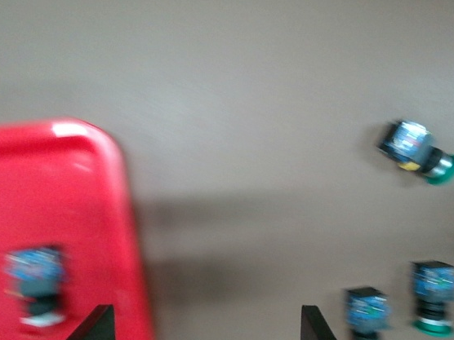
1. What's the straight-line gap from fingertip to the red tray at pixel <70, 205>? Round it. Spell it out.
Twenty centimetres
2. how far in front of the tool tip is the red button at pixel <366, 314>, along the approach
Round it. Spell it out.
Sixteen centimetres
3. In end-effector terms, how much left/right and up/down until the tool tip points at the red button at pixel <366, 314>? Round it. Spell it out.
Sixteen centimetres to the right, eight centimetres down
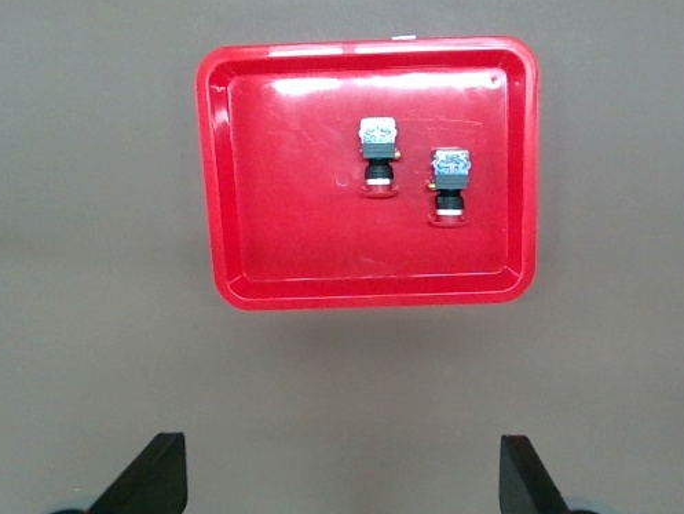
4. What's the straight-line gap from fingertip to the red tray at pixel <230, 183>? Round it. Spell it out.
Forty-three centimetres
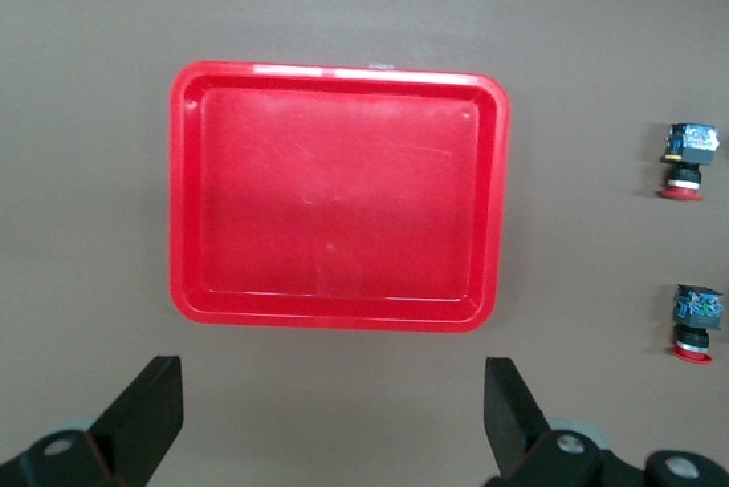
5. What's the straight-line gap from fingertip to the red tray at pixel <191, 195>? Round it. Spell it out.
Thirty-nine centimetres
